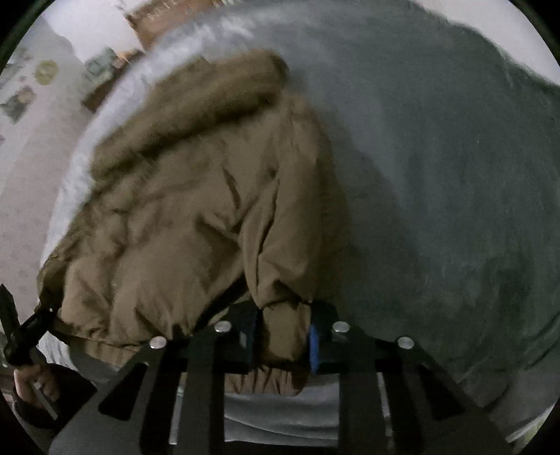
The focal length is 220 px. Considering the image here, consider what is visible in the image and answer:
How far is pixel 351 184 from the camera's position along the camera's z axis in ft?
0.724

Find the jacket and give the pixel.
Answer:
[192, 209]

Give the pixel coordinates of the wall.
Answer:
[21, 91]

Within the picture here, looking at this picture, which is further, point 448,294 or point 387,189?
point 387,189

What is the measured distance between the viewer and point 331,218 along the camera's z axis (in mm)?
211

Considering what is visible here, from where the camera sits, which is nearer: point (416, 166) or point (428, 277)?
point (428, 277)

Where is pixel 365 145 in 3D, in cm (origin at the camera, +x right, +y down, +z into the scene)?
(10.1, -10.4, 23.5)

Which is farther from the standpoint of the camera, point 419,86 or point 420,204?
point 419,86

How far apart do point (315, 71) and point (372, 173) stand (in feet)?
0.832

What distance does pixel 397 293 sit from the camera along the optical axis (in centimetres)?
17.1

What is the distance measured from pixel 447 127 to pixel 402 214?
0.177 m

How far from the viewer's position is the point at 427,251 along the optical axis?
6.92 inches

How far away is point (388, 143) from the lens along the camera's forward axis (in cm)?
22.8

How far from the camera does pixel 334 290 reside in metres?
0.187

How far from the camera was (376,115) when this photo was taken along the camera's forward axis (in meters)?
0.248

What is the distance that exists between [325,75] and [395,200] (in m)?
0.268

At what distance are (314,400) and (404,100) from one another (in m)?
0.400

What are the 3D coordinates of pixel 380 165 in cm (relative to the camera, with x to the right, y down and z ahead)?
(11.2, -7.5, 22.0)

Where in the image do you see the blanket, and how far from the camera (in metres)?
[455, 174], 0.192 metres

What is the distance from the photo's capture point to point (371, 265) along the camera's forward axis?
0.612ft
